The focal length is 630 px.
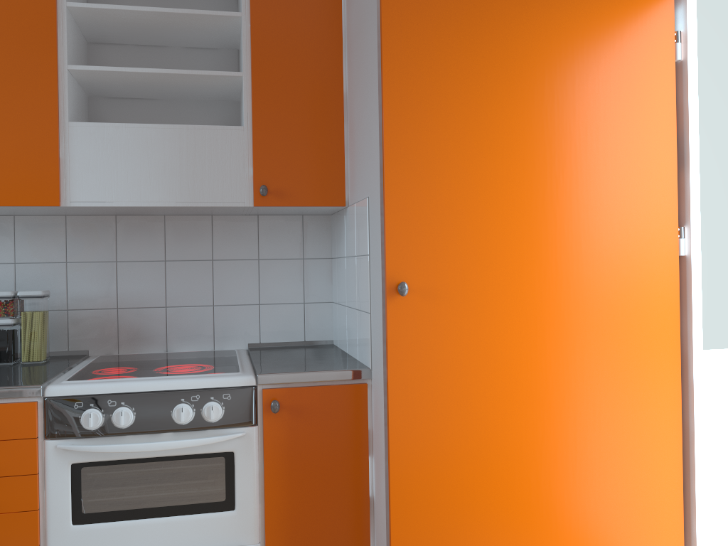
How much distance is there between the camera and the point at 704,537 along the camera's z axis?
6.15ft

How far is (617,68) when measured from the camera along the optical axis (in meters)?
1.84

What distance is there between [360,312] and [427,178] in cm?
58

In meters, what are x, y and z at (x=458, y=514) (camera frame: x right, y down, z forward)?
(0.32, 0.70, 1.79)

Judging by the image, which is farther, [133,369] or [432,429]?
[133,369]

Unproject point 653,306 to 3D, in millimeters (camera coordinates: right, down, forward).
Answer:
(907, 120, 1852)

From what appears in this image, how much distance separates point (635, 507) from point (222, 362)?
1377 millimetres

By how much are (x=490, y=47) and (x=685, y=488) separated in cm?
143

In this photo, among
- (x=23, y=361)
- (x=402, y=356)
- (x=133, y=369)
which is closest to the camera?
(x=402, y=356)

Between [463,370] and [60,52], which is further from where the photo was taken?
[60,52]

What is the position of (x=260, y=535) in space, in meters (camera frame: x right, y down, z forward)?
(-0.26, 0.84, 1.96)

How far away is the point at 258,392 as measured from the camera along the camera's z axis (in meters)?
1.96

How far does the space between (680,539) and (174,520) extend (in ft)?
4.93

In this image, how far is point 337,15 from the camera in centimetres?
232

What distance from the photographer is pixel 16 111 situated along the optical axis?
210 cm

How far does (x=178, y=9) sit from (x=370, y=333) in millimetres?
1318

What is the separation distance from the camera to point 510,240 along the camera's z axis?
5.92 ft

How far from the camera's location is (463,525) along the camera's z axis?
5.87 feet

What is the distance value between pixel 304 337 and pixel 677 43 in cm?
170

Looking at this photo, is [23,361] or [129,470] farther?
[23,361]

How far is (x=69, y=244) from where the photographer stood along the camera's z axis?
2.47 metres

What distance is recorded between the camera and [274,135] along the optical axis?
227 centimetres

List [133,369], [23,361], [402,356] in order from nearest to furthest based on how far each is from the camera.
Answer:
[402,356] → [133,369] → [23,361]
